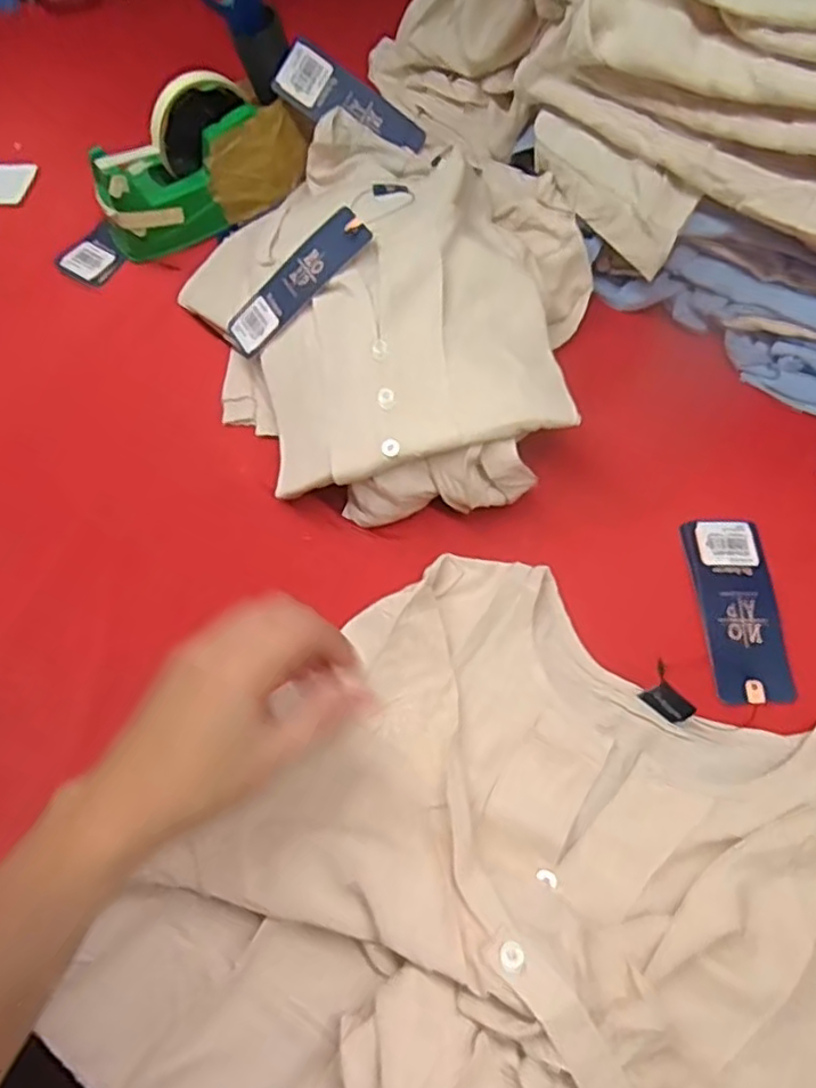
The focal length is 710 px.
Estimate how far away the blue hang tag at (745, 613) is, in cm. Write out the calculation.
Edges: (717, 520), (759, 704)
Physical size ≈ 11.7 cm
Apparent size = √((759 - 717)² + (704 - 520)²) = 189 px
Depth = focal length × physical size / apparent size = 710 × 11.7 / 189 = 44.0 cm
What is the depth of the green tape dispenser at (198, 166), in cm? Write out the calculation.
Edges: (103, 214), (292, 112)
Physical size ≈ 17.8 cm
Apparent size = √((292 - 103)² + (214 - 112)²) = 215 px
Depth = focal length × physical size / apparent size = 710 × 17.8 / 215 = 58.8 cm
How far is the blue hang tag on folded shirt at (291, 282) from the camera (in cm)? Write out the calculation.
Edges: (358, 220), (234, 347)
Physical size ≈ 12.7 cm
Apparent size = √((358 - 234)² + (347 - 220)²) = 177 px
Depth = focal length × physical size / apparent size = 710 × 12.7 / 177 = 50.9 cm
